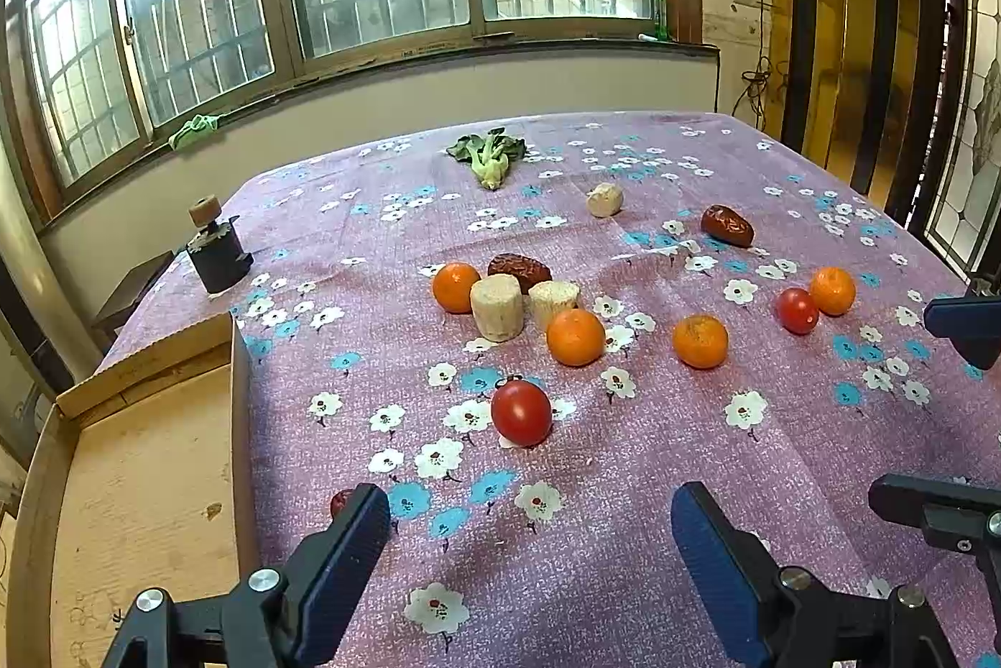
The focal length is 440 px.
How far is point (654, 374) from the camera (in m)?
0.247
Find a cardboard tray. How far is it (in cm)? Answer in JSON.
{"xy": [182, 472], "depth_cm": 21.2}
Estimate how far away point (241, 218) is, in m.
0.502
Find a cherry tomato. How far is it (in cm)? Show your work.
Position in the image: (521, 410)
Edge pixels: (520, 380), (520, 445)
Size in the image = 445 - 380 = 65 px
Physical size: about 3.1 cm
Depth = focal length * physical size / size in the image = 440 * 3.1 / 65 = 21.0 cm
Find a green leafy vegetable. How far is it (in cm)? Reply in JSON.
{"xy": [489, 154], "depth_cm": 47.8}
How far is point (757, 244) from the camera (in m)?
0.346
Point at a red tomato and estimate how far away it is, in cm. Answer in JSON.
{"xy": [796, 310], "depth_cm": 25.1}
